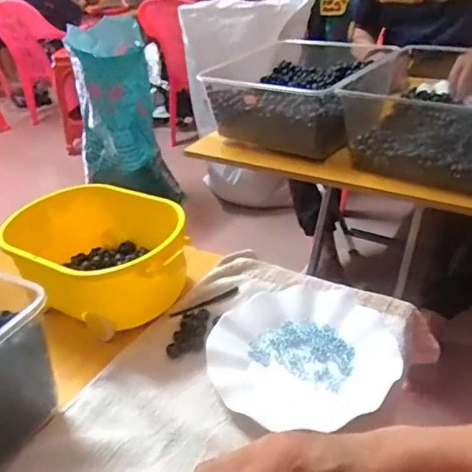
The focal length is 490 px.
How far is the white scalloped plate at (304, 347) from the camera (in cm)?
50.1
